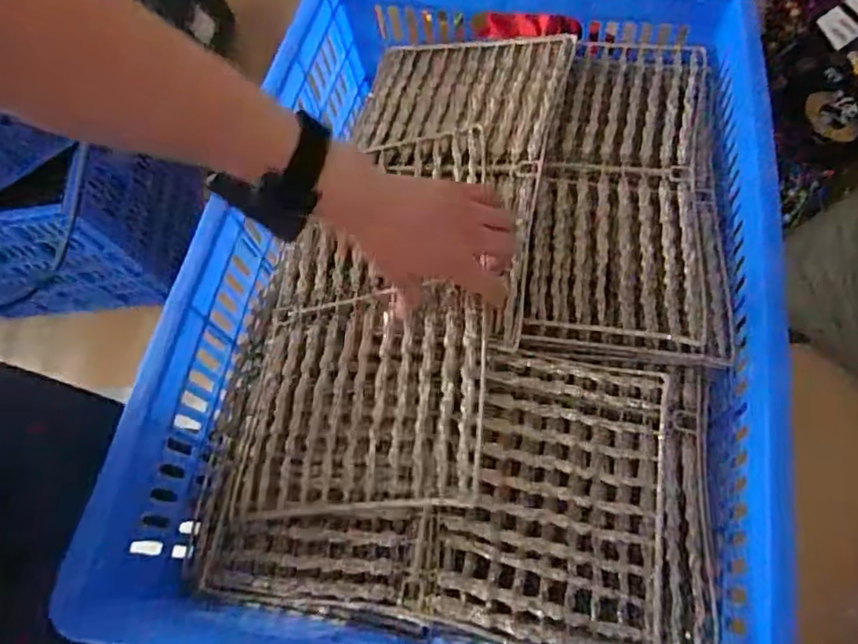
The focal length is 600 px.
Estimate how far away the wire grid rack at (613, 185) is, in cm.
60.5
